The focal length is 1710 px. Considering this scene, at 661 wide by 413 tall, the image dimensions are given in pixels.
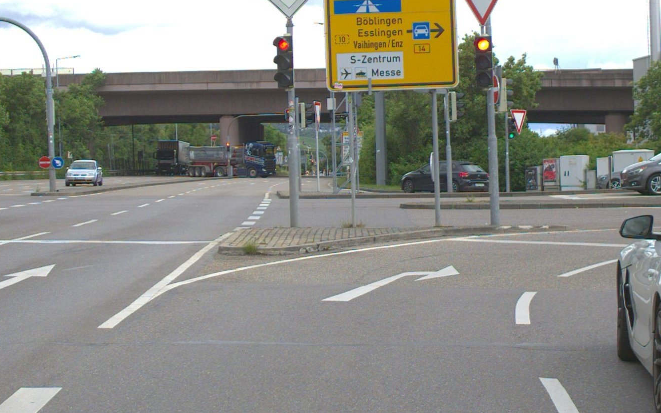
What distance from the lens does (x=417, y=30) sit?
95.9 feet

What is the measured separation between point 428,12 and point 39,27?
3235 cm

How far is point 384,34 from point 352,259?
7749 millimetres

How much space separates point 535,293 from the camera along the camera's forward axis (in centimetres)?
1693

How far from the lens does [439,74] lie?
29.2 metres

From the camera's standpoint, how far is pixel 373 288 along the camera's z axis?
58.0ft

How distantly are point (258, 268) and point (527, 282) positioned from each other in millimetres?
3696

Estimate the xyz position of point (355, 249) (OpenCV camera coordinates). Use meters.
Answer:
(0.35, 0.60, 23.97)

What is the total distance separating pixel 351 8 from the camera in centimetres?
2924

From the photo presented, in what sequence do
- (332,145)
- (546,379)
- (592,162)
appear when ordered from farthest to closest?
(592,162) → (332,145) → (546,379)

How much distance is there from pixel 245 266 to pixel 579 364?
973cm

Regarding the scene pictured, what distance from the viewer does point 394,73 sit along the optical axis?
29.3 meters

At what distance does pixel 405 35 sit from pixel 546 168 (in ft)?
142

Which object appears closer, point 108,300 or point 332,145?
point 108,300

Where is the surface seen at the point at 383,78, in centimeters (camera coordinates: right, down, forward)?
(91, -218, 2928)

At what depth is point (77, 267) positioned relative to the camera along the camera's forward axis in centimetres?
2066

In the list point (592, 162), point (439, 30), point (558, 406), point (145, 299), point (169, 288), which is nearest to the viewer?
point (558, 406)

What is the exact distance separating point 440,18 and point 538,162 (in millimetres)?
43468

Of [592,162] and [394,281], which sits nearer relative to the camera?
[394,281]

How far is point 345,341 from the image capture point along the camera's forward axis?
12565 millimetres

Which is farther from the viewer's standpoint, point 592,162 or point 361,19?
point 592,162

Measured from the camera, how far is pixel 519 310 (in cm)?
1533

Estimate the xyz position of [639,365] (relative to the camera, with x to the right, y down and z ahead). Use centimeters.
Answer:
(199, 102, 1107)
